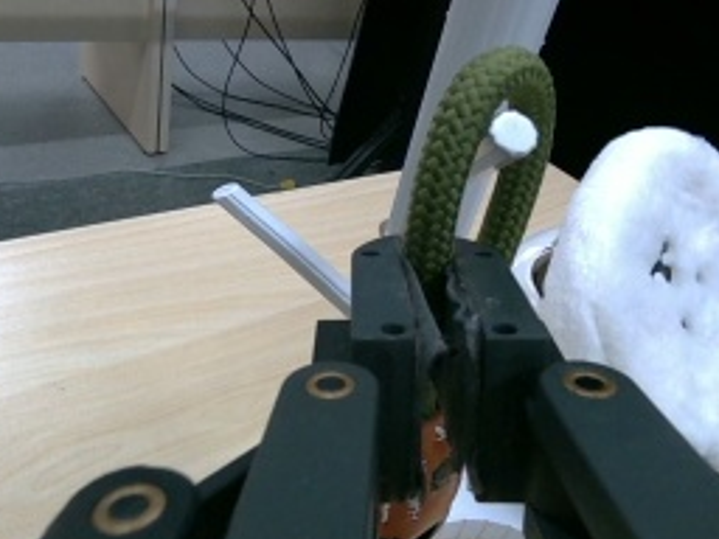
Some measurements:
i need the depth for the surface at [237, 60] Its depth is about 200.5 cm.
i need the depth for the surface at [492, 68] Its depth is about 9.3 cm.
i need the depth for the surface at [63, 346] Its depth is about 31.1 cm.
